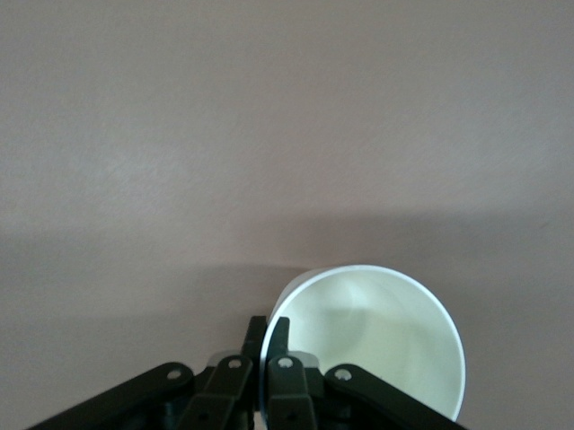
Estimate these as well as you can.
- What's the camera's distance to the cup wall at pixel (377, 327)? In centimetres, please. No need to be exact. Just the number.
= 20
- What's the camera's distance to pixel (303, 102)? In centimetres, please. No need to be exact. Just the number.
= 22
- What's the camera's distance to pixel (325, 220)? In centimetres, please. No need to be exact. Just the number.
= 22
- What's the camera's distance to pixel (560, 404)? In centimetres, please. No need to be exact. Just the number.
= 23
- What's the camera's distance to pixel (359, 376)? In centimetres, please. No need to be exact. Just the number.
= 11
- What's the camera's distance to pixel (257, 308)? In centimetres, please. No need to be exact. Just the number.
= 22
